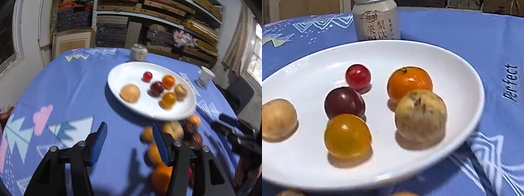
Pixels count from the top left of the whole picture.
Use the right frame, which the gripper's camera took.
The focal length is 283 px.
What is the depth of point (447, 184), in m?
0.217
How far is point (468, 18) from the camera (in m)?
0.474
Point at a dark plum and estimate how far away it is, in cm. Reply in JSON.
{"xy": [345, 103], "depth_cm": 25.0}
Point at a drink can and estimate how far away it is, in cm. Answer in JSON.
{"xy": [376, 16], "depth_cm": 35.6}
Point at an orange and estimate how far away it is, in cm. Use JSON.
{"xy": [409, 83], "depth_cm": 26.3}
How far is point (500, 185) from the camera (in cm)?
18.9
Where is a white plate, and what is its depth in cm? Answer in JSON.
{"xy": [293, 165], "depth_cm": 24.4}
